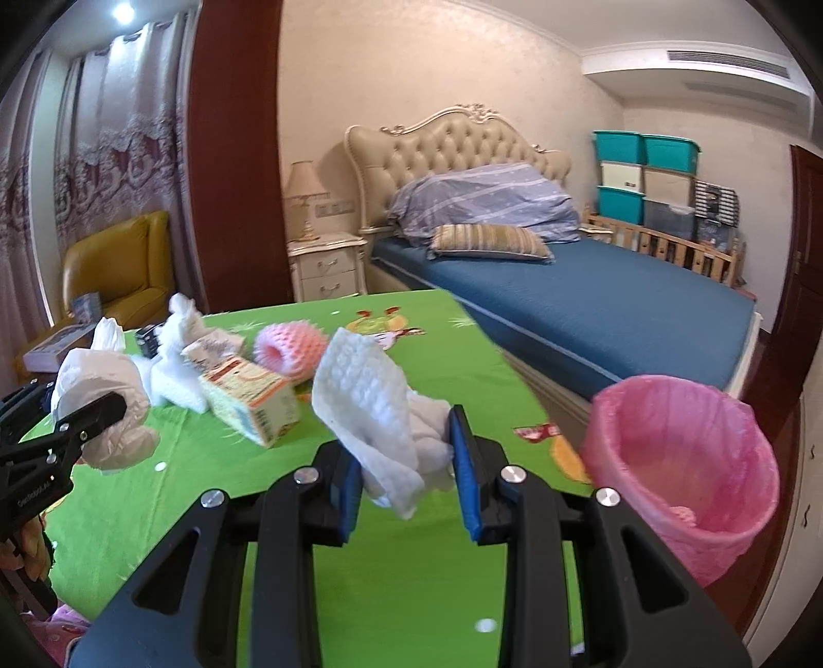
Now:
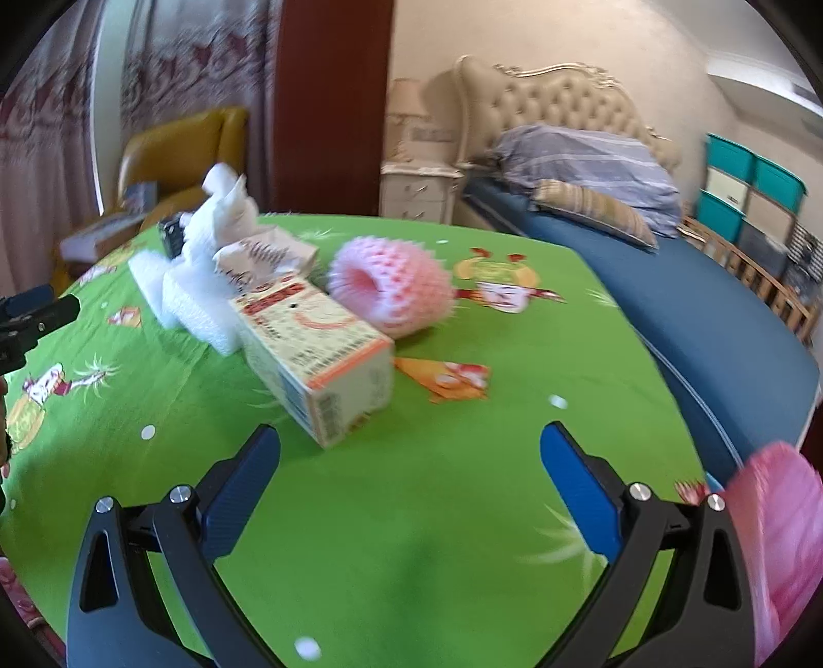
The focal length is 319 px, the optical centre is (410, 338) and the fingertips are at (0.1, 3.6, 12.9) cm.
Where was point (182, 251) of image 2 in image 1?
[158, 352]
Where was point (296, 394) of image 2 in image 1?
[245, 416]
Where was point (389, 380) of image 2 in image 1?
[294, 403]
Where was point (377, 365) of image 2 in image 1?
[285, 394]
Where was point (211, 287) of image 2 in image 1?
[184, 372]
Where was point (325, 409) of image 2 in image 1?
[261, 419]
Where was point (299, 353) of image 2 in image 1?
[243, 394]
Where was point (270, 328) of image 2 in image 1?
[226, 385]
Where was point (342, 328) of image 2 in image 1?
[264, 378]
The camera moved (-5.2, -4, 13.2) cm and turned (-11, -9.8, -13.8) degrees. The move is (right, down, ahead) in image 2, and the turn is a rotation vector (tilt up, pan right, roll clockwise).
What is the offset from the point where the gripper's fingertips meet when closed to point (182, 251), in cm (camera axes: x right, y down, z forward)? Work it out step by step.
In image 1: (158, 352)
Lens distortion: too large to triangulate
Depth: about 22.3 cm
Right of the camera: about -20.4 cm
Down from the camera: about -7.8 cm
Offset = (right, down, depth) - fingertips = (-20.4, -7.8, 22.3) - (0.1, 3.6, 12.9) = (-20.5, -11.4, 9.4) cm
Between the fingers? no
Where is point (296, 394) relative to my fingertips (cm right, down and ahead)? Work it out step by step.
In image 1: (245, 416)
Lens distortion: large, but it has little effect on this depth
Corrected for the turn = (245, 416) rotated by (11, 9.8, 13.8) degrees = (305, 319)
Shift in y = 319 - 394 = -75 px
Pixels from centre = 319 - 338 = -19 px
Depth = (focal length * move down - pixels from centre * move ahead) / shift = (319 * (-4) - (-19) * 13.2) / (-75) = (-1276 - (-250.8)) / (-75) = -1025.2 / (-75) = 13.7 cm
Right of the camera: about -5.2 cm
Down from the camera: about 2.6 cm
Offset = (right, down, depth) - fingertips = (-5.2, 2.6, 13.7) - (0.1, 3.6, 12.9) = (-5.3, -1.0, 0.8) cm
Between the fingers? no
